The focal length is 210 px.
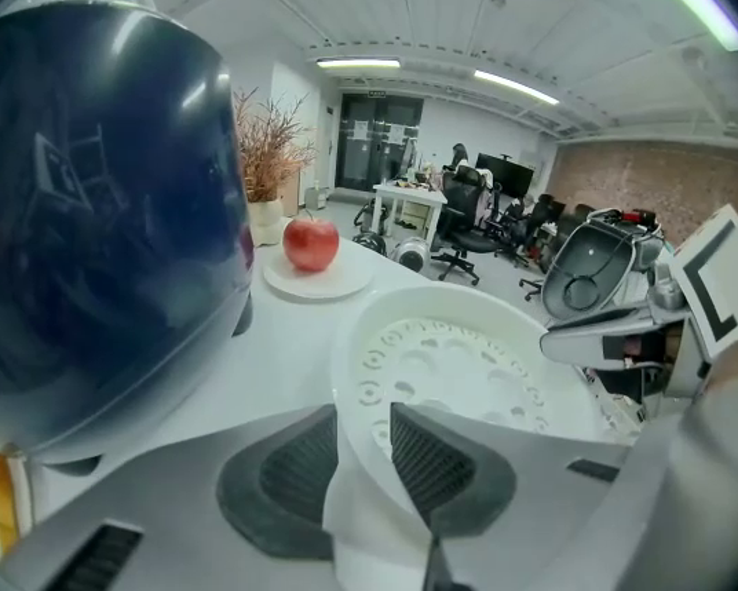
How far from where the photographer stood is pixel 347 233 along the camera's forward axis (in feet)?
9.128

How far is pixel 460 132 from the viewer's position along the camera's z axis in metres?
3.462

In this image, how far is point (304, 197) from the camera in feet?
12.204

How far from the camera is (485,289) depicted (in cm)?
203.6

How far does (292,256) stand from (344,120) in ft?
17.892

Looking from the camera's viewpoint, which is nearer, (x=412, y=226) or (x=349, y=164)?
(x=412, y=226)

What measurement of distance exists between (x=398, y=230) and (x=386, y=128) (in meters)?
2.684

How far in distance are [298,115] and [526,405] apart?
4.121 m

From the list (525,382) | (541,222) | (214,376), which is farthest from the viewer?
(541,222)

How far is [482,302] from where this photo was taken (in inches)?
8.39

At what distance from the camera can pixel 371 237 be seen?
5.237ft

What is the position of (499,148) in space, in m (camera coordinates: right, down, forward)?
(2.675, -3.037, 3.376)

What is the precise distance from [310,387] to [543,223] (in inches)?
138.39

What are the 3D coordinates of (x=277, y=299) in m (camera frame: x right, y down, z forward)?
(-0.112, 0.005, 0.240)

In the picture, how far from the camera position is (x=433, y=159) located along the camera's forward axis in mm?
3893

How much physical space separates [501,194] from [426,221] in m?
2.042

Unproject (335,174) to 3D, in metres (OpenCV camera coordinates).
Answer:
(-0.802, -2.971, 4.634)

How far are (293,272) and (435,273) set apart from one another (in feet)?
6.652

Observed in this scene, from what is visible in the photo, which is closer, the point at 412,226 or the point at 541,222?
the point at 541,222

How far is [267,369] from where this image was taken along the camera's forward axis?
16.2cm

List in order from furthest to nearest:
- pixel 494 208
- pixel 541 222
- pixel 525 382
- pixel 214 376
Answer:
pixel 494 208 → pixel 541 222 → pixel 525 382 → pixel 214 376

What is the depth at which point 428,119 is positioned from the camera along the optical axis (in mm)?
3485

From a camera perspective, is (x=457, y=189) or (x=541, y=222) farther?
(x=541, y=222)
